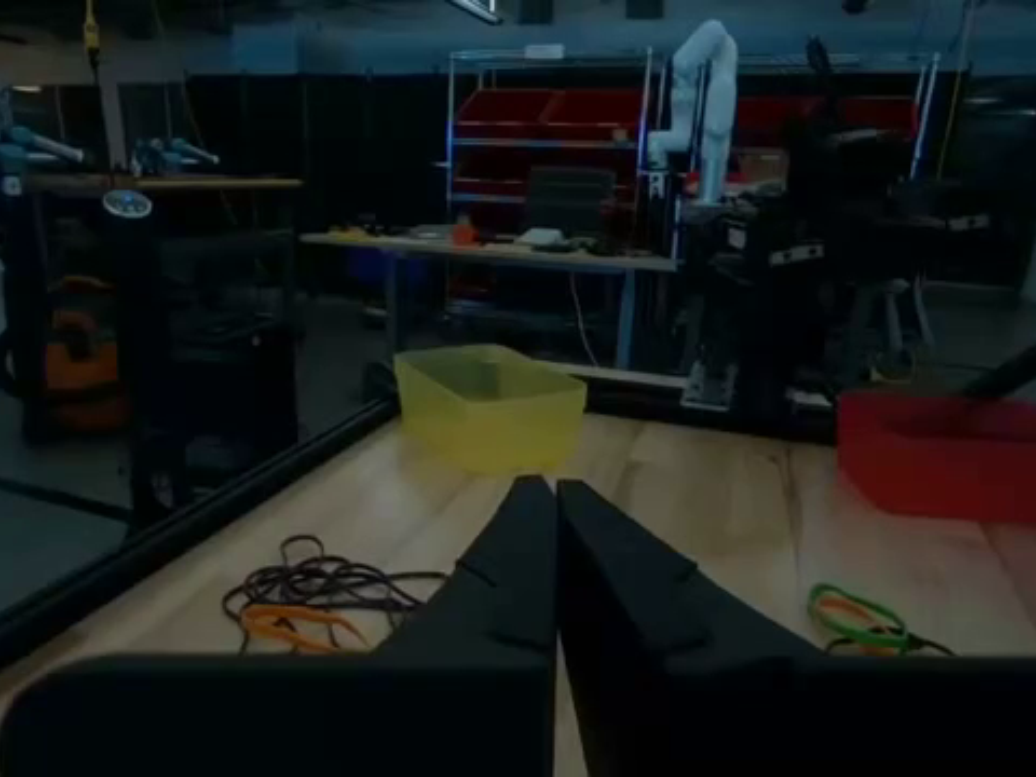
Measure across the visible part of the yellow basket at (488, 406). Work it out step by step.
Actual size ≈ 18.0 cm
Edge pixels: (402, 409), (581, 409)
Size in pixels = 581 − 402 = 179 px
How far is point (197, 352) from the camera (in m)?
2.163
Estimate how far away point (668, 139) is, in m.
2.356
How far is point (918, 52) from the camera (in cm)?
374.9
